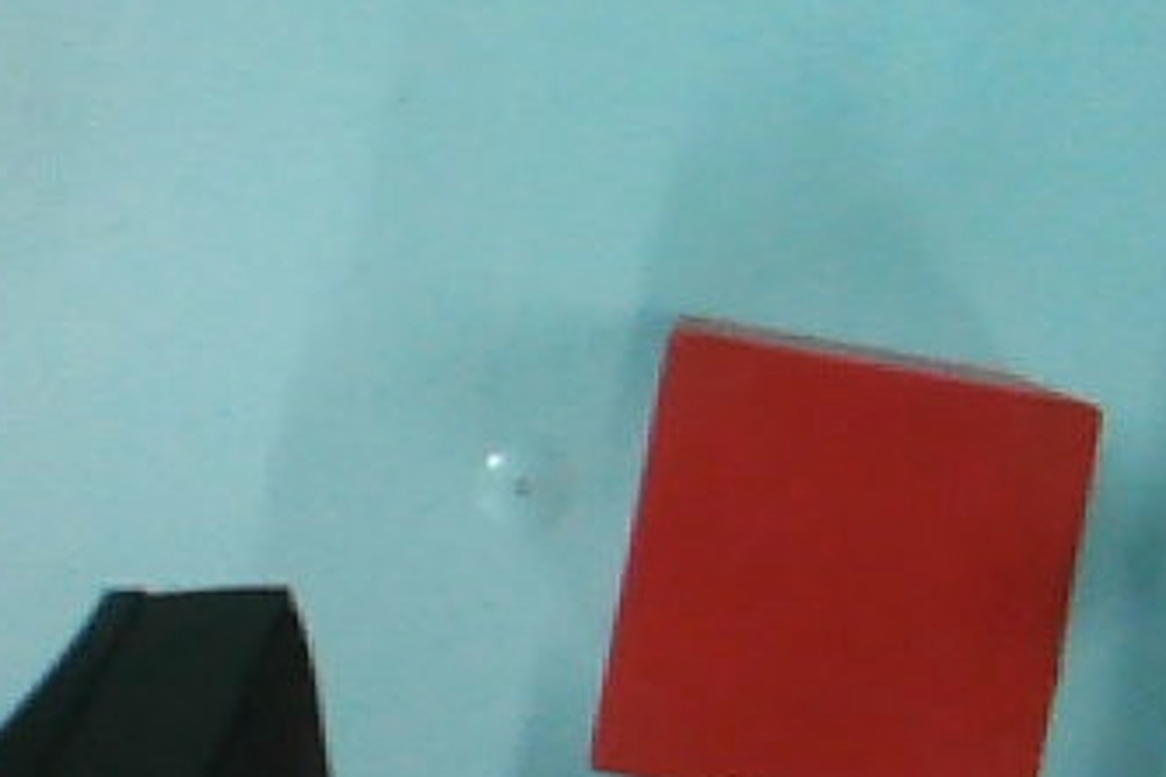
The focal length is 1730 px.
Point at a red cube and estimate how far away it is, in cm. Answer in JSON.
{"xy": [863, 519], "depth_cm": 13.6}
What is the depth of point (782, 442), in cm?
13.6
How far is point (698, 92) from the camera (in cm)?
17.9
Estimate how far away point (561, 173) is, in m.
0.178
